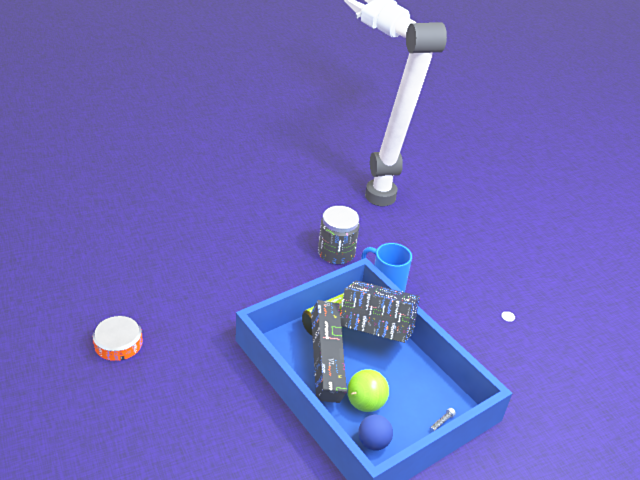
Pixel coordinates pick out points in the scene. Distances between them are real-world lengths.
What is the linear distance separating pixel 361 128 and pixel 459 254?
1.794 feet

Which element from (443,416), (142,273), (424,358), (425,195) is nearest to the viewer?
(443,416)

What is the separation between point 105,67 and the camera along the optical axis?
7.105 ft

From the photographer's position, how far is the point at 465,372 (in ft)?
4.283

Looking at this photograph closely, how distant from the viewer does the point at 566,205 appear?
181.0 centimetres

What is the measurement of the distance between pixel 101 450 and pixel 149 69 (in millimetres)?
1315

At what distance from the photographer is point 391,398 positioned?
1300 millimetres

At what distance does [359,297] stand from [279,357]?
181 millimetres

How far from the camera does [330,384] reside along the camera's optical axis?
4.046 ft

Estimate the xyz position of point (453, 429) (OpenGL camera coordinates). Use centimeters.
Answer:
(21.2, -30.1, -117.2)

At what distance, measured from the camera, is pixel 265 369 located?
1.304m

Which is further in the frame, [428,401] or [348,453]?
[428,401]

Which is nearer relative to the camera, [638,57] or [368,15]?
[368,15]

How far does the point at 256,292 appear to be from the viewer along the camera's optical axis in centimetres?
148.4

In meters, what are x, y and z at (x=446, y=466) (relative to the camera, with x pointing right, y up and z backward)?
(0.206, -0.370, -1.205)

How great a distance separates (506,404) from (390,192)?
636 millimetres

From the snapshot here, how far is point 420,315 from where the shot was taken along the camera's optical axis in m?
1.364
